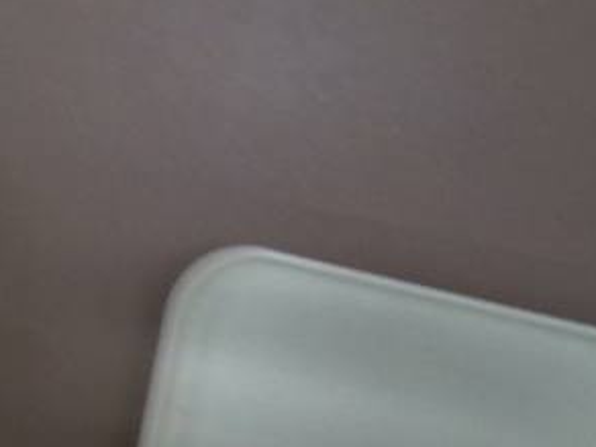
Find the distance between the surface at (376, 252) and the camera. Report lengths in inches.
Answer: 12.6
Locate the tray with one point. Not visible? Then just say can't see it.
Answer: (313, 439)
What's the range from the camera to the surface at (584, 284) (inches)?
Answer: 12.5
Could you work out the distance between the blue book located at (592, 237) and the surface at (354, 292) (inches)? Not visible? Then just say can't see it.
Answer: can't see it
